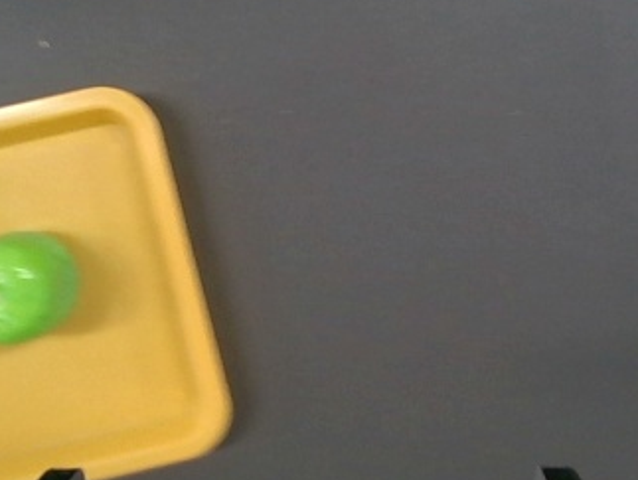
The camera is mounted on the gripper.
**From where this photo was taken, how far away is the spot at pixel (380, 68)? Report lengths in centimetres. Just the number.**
54.4

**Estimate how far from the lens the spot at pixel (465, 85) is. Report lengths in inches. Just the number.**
21.6

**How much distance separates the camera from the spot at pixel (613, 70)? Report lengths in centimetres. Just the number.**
55.3

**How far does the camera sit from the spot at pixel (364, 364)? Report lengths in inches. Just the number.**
22.6

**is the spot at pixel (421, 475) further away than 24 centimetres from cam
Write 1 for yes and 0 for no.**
1

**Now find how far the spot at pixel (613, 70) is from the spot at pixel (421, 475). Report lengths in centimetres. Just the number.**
33.7

